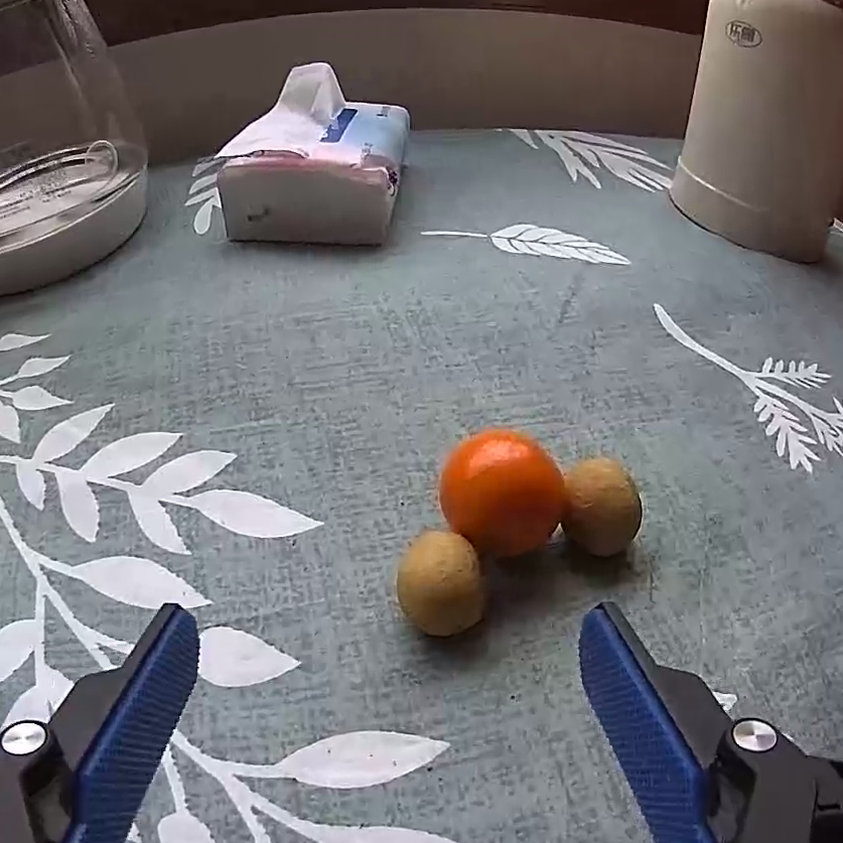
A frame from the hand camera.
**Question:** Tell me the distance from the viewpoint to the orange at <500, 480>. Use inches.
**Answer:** 6.5

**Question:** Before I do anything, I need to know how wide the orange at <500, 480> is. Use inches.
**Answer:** 1.4

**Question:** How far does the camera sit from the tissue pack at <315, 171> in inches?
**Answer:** 11.7

